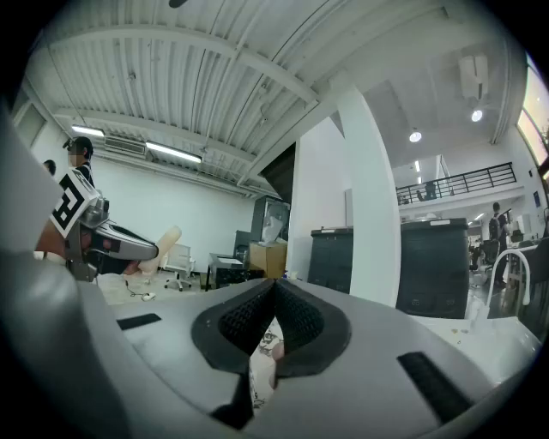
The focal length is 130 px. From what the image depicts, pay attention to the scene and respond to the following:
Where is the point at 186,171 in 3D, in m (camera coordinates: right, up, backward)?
(-2.516, 1.273, -3.129)

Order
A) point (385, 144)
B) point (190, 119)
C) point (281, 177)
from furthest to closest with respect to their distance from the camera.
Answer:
point (385, 144), point (281, 177), point (190, 119)

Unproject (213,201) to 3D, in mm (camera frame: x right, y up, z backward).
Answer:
(-1885, 430, -3665)

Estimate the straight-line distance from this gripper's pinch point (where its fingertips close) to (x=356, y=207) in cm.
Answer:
71.9

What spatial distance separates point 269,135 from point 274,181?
4.008 feet

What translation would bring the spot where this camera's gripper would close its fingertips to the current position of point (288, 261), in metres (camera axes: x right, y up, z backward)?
(0.148, -0.446, -1.286)

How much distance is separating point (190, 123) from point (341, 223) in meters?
3.12

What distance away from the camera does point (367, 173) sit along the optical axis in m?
0.62

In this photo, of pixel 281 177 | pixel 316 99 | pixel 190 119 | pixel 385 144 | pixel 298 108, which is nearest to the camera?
pixel 316 99

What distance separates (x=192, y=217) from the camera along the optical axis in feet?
10.82

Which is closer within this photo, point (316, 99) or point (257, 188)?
point (316, 99)

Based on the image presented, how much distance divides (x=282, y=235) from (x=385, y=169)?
6.678 ft

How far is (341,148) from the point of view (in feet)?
7.88

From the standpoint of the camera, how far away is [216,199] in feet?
12.23

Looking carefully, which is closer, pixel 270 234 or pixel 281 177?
pixel 270 234

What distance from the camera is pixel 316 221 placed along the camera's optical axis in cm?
162.9

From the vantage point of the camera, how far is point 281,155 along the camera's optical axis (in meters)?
2.42

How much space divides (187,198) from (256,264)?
10.121 feet

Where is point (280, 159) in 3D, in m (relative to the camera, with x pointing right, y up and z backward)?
(0.082, 1.133, -2.486)

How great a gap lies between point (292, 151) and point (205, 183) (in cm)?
268.2

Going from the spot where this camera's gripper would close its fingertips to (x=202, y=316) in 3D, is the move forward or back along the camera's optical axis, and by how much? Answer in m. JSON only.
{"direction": "back", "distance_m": 0.060}

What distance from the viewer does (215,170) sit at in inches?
133.24

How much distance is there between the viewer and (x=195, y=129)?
188.2cm

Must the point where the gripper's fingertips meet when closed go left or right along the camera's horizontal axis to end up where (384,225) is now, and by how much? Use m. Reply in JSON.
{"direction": "right", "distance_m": 0.520}

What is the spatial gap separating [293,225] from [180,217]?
3299mm

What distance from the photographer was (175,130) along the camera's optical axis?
177.6 cm

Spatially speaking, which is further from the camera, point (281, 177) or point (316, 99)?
point (281, 177)
